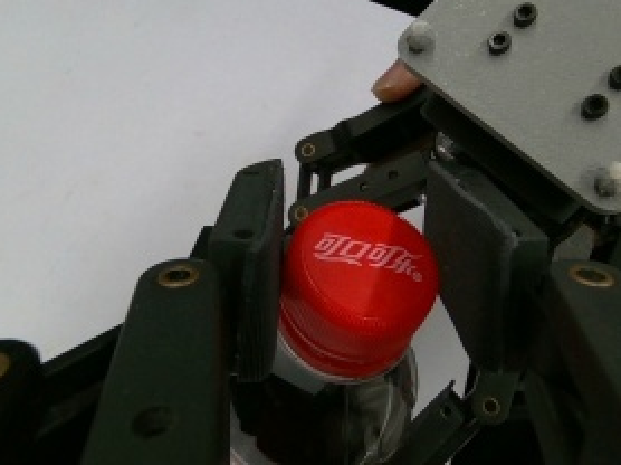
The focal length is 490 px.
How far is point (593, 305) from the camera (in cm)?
6.8
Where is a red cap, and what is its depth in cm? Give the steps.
Location: (358, 271)
Edge pixels: (284, 267), (424, 314)
Size in pixels = sqrt((424 - 284)^2 + (314 - 267)^2) = 148 px
Real size: about 2.8 cm
Distance from the camera = focal length * real size / size in pixels = 490 * 2.8 / 148 = 9.3 cm
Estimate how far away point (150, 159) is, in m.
0.336
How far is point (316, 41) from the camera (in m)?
0.442
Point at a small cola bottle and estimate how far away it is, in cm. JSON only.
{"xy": [356, 345], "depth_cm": 9.0}
